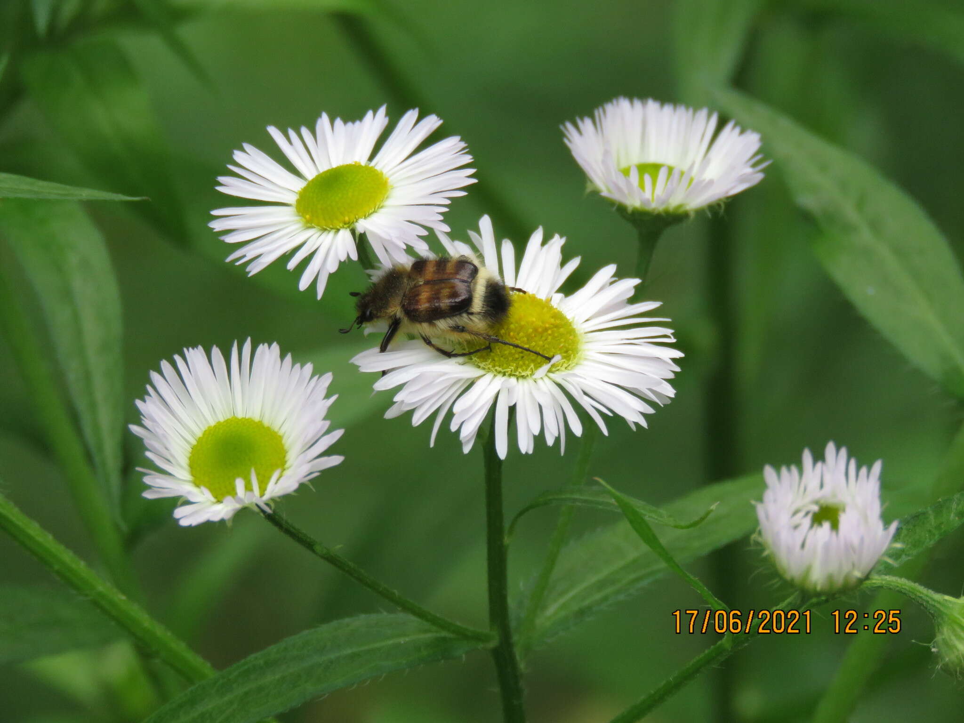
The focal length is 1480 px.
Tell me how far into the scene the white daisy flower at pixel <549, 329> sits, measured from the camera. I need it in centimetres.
The white daisy flower at pixel <549, 329> sits about 9.5 cm away.
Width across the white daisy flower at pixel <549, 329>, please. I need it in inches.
About 0.8 in.
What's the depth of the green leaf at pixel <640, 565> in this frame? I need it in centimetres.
Its depth is about 10.4 cm.
